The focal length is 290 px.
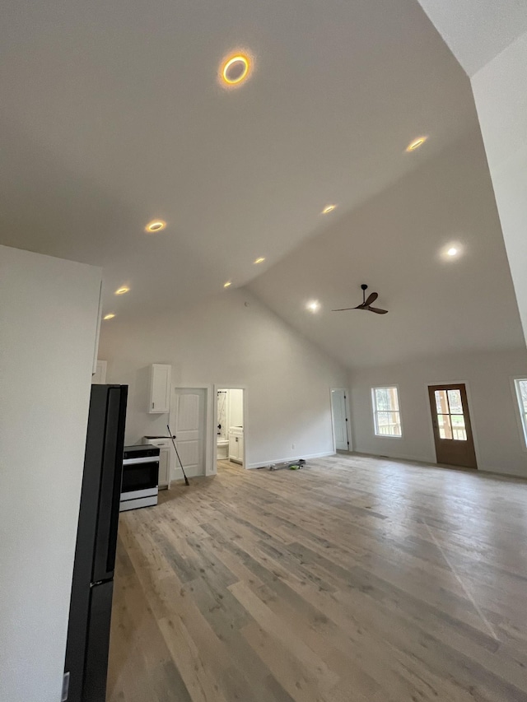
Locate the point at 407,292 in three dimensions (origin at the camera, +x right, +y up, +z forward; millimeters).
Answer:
(2687, 1093, 5441)

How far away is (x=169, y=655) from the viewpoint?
1.68 meters

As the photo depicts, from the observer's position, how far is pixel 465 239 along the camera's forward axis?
4.20 m

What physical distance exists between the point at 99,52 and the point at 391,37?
1451 millimetres

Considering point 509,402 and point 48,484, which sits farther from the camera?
point 509,402

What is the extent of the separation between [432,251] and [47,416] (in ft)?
17.0

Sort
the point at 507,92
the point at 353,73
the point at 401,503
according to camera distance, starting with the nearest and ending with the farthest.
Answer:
the point at 507,92 < the point at 353,73 < the point at 401,503

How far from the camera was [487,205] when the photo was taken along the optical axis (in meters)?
3.72

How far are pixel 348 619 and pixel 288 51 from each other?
10.9 feet

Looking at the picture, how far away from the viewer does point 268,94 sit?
1584mm

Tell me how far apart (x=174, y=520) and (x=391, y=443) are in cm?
617

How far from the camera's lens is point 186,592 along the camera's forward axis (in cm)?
225

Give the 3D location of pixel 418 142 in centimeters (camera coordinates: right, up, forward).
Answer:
(150, 201, 281)

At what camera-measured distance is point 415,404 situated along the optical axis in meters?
7.43

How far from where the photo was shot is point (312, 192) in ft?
9.35

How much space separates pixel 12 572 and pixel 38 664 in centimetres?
40

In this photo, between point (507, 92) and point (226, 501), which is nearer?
point (507, 92)

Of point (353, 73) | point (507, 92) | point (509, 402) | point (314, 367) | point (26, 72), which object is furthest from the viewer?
point (314, 367)

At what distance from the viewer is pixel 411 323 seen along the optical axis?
6172 millimetres

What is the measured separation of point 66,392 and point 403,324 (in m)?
6.36

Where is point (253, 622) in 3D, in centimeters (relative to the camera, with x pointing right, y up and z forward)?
(-7, -180, 193)

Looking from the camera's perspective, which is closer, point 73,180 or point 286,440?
point 73,180

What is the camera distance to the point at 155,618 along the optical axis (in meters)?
1.98
